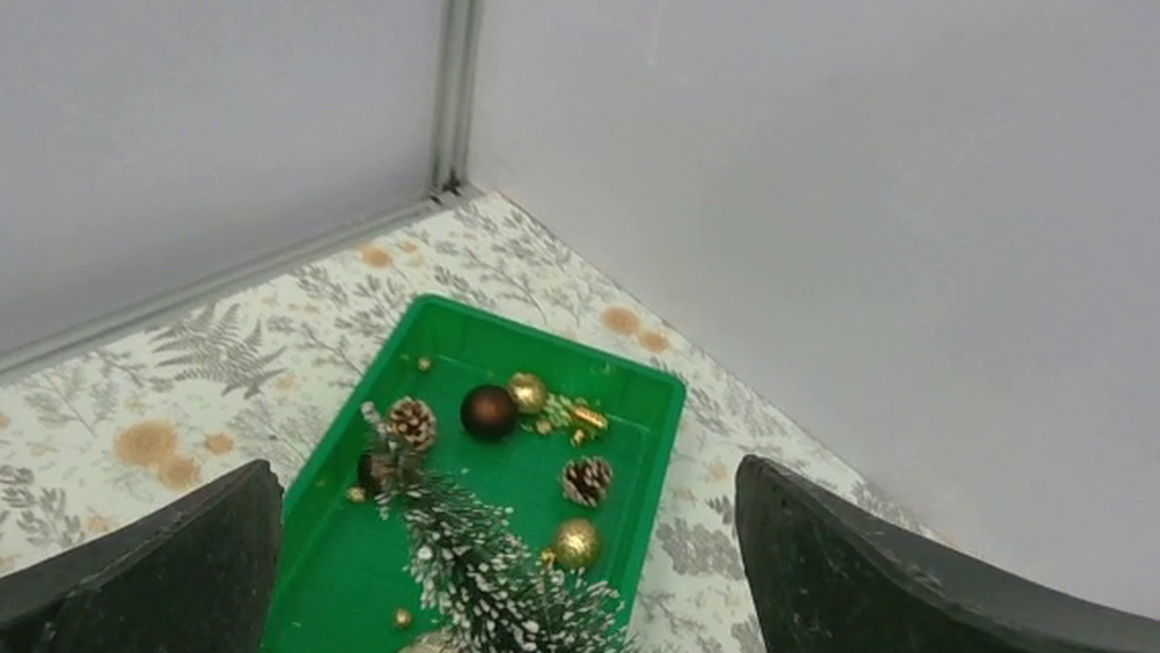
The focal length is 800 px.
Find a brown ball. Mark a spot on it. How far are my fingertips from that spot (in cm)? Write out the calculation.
Where the fingertips would meet: pixel (503, 482), depth ≈ 14.9 cm
Brown ball: pixel (489, 414), depth ≈ 65.2 cm
Forward = object depth - fingertip depth = 65.2 - 14.9 = 50.3 cm
Right of the fingertips ≈ -1.7 cm
Down from the fingertips ≈ 1.1 cm
Distance = √(forward² + right² + down²) = √(50.3² + (-1.7)² + 1.1²) = 50.3 cm
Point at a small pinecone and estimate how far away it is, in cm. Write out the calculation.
Pixel: (584, 480)
Edges: (562, 472), (609, 488)
Apparent size = √((609 - 562)² + (488 - 472)²) = 50 px
Real size ≈ 3.8 cm
Distance from the camera = focal length × real size / apparent size = 800 × 3.8 / 50 = 60.8 cm
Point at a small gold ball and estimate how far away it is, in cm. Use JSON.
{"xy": [575, 543], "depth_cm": 58.6}
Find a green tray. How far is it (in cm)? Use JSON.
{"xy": [330, 643], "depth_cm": 54.1}
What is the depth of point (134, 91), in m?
0.659
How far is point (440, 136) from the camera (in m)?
0.927
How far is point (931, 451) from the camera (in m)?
0.658
